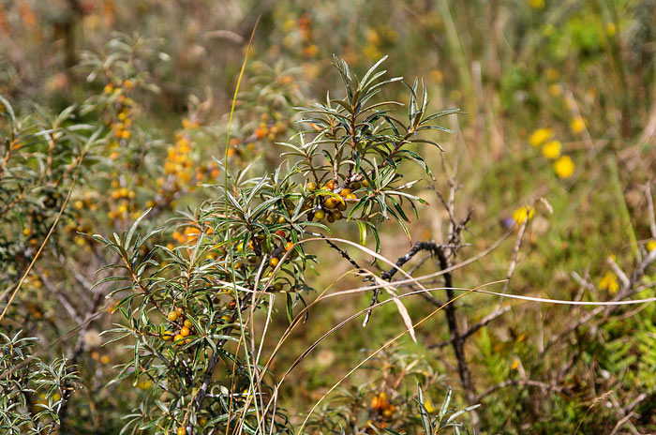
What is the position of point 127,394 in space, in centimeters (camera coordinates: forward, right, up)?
(180, -74, -65)

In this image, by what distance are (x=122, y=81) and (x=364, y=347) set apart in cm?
151

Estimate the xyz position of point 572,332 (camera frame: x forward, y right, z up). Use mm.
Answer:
(1856, 929, -437)

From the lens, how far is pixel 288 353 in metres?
2.33

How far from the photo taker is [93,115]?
3824 mm

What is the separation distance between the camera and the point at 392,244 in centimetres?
298

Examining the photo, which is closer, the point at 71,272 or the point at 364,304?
the point at 71,272

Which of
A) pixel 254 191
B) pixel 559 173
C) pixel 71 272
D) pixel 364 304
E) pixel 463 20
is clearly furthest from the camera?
pixel 463 20

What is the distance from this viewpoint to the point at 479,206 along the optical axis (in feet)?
10.1

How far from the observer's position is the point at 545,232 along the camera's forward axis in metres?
2.66

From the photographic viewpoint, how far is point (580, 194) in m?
2.77

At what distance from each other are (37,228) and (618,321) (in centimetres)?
204

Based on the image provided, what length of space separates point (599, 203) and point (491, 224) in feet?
1.88

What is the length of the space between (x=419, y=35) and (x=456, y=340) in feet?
13.1

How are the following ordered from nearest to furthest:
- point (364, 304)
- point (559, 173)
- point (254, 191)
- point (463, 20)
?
point (254, 191), point (364, 304), point (559, 173), point (463, 20)

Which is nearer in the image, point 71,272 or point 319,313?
point 71,272

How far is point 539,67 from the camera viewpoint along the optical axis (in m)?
4.16

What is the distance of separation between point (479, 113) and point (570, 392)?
2383mm

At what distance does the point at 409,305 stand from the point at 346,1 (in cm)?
251

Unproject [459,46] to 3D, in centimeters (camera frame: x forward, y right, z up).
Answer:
(308, 83, 108)

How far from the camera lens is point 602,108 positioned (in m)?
3.39

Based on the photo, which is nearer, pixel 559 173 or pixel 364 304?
pixel 364 304

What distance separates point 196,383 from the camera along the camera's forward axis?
1.08 m
